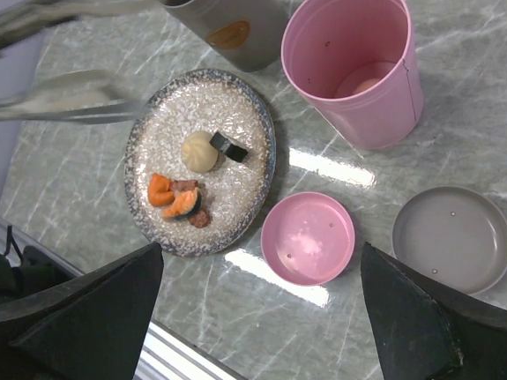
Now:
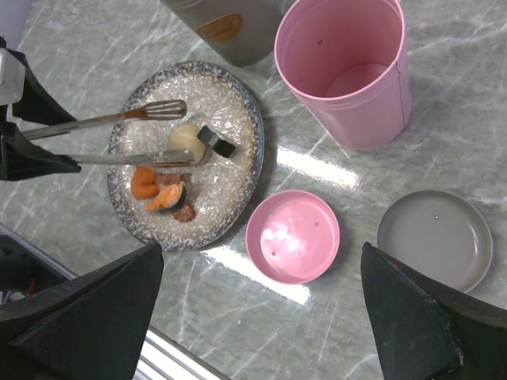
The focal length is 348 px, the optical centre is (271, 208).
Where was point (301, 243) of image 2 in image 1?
[316, 245]
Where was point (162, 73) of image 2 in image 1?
[174, 82]
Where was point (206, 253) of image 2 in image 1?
[223, 257]
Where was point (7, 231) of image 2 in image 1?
[32, 242]
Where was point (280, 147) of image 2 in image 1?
[292, 150]
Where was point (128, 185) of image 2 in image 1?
[145, 193]
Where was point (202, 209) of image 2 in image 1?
[217, 214]
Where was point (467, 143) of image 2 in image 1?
[482, 137]
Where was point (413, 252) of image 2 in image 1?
[430, 250]
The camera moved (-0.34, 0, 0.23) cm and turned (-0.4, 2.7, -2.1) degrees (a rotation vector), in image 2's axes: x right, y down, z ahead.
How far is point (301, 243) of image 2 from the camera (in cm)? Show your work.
In image 1: (316, 245)
Lens distortion: small
Corrected for the turn = (316, 245) rotated by (0.4, -2.7, 2.1) degrees = (298, 244)
Disparity in x = 298 − 301 = -3 px, too small to triangulate
Depth ≈ 42.3 cm
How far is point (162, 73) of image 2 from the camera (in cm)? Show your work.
In image 1: (174, 82)
Lens distortion: small
Corrected for the turn = (174, 82) rotated by (0.4, -2.7, 2.1) degrees = (161, 74)
Disparity in x = 161 − 162 = -1 px, too small to triangulate
Depth ≈ 52.0 cm
